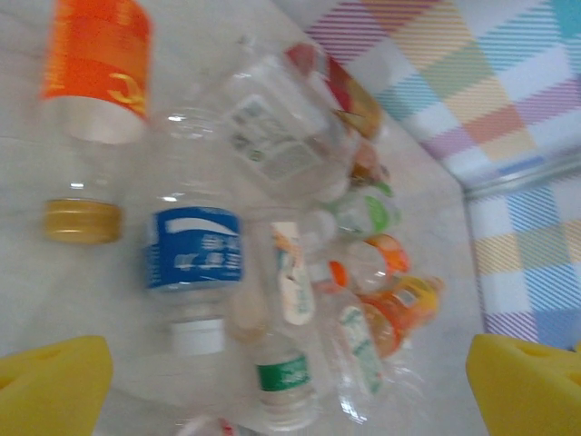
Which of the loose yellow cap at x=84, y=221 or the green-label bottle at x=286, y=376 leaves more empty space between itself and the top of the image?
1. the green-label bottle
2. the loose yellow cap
1
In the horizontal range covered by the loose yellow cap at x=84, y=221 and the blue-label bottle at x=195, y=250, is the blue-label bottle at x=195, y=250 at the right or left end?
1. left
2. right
2
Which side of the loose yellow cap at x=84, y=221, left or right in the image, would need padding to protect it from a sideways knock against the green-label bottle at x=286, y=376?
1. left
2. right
2
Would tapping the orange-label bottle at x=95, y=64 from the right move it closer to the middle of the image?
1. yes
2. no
2
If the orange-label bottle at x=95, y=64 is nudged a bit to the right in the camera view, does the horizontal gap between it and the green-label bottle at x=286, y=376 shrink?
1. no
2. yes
2
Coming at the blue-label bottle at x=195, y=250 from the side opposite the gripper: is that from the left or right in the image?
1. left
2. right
1
